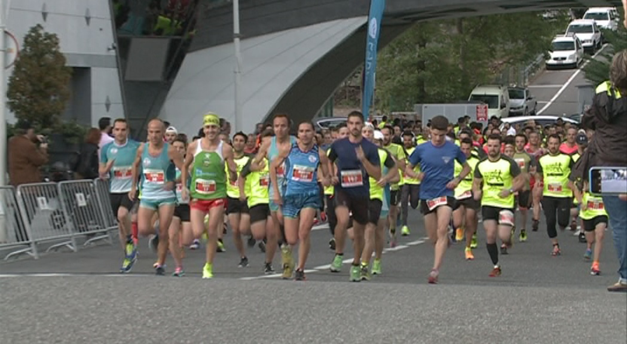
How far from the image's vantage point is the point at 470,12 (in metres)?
46.2

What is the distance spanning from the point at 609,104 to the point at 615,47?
45195mm

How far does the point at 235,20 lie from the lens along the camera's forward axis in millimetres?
34594

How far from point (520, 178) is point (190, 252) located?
516 cm

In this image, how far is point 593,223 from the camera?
16953 mm

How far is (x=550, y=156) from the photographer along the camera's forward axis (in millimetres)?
19734

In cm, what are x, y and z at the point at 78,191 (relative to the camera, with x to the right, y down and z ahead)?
(-340, 28, 1981)

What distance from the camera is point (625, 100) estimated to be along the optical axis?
8656mm

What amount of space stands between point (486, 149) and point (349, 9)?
2740 cm

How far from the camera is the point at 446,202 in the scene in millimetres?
15094

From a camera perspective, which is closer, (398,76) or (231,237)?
(231,237)

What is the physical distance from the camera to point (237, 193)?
18.2 m

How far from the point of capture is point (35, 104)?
25078 mm

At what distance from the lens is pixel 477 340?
8.11 m

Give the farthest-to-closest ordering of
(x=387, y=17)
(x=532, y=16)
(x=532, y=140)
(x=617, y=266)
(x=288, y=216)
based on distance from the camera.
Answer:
1. (x=532, y=16)
2. (x=387, y=17)
3. (x=532, y=140)
4. (x=617, y=266)
5. (x=288, y=216)

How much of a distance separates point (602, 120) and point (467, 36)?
48201mm

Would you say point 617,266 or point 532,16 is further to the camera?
point 532,16

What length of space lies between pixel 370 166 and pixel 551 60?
203ft

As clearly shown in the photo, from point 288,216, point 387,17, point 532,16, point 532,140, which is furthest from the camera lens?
point 532,16

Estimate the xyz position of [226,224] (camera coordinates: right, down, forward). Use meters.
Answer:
(-1.52, 0.93, 24.09)

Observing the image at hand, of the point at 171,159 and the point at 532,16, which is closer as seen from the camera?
the point at 171,159

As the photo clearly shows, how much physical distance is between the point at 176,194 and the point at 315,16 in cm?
2976

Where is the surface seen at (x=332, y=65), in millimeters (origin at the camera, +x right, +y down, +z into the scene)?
(657, -3664, 47125)
